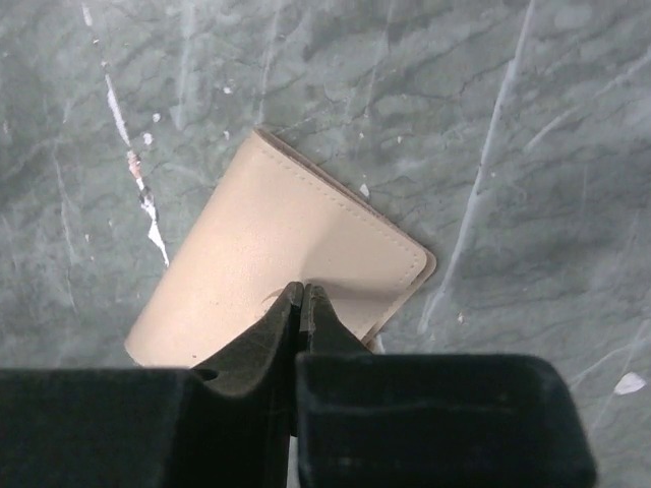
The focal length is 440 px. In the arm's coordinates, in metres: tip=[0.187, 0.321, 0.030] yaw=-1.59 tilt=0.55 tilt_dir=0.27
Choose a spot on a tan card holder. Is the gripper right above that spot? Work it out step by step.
Tan card holder: pixel (287, 229)
Going straight down, the gripper lands at: (317, 274)
Error right in the image ≈ -0.011 m
Error up in the image ≈ 0.018 m
Image right, in the arm's axes = (cos(yaw), sin(yaw)) = (cos(-1.59), sin(-1.59)) = (-0.019, -1.000)
Image up, in the arm's axes = (-sin(yaw), cos(yaw)) = (1.000, -0.019)
Move = error right * image right + error up * image up = -0.011 * (-0.019, -1.000) + 0.018 * (1.000, -0.019) = (0.018, 0.011) m
New position = tip + move = (0.187, 0.321) + (0.018, 0.011) = (0.205, 0.332) m
Length of the move = sqrt(0.018^2 + 0.011^2) = 0.021 m
Lined up (within 0.02 m)? 0.021 >= 0.02, so no
